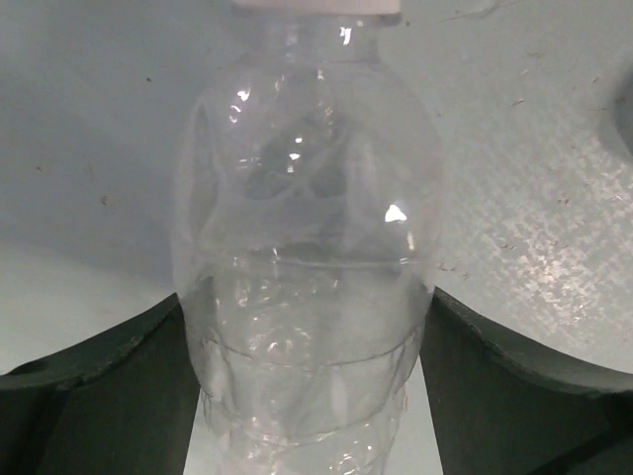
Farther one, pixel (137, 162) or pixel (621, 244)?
Pixel (621, 244)
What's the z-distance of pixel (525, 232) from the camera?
5.8in
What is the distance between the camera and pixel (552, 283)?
6.3in
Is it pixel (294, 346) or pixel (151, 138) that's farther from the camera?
Pixel (294, 346)
